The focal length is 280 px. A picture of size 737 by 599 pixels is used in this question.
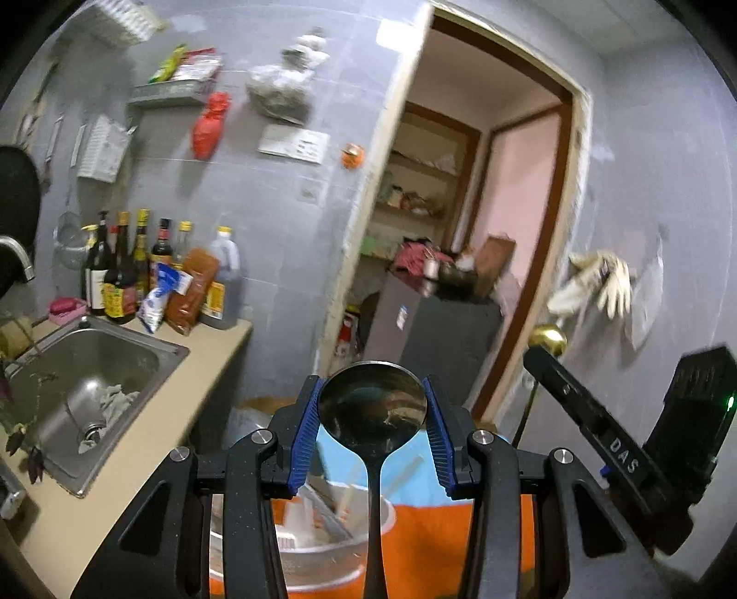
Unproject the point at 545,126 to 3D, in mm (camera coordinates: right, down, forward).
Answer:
(973, -1024, 1091)

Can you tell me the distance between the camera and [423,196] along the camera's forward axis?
6.672 ft

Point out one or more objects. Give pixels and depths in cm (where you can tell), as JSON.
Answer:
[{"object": "steel spoon", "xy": [372, 410], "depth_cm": 10.4}, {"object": "white utensil holder", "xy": [295, 549]}, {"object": "steel sink", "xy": [78, 392]}, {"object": "beige counter", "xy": [125, 479]}, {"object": "grey cabinet", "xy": [438, 332], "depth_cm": 126.2}]

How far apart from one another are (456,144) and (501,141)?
0.46 meters

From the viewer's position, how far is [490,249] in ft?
4.92

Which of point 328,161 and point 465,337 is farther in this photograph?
point 465,337

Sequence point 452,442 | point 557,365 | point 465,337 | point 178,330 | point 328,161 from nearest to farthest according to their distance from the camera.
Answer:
1. point 452,442
2. point 557,365
3. point 178,330
4. point 328,161
5. point 465,337

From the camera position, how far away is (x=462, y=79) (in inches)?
55.78

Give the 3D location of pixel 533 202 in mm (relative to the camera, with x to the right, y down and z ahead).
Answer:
(849, -565, 1219)

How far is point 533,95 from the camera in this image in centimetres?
115.5

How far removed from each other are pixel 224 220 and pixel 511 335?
42.40 inches

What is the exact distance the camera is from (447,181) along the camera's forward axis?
2.00 metres

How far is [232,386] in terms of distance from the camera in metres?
0.81

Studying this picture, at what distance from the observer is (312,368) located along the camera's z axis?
2.754 feet

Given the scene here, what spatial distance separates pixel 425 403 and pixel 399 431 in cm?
1.5

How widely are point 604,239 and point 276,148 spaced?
3.672 ft

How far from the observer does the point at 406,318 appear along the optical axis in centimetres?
128.4

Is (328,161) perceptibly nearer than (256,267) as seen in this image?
Yes
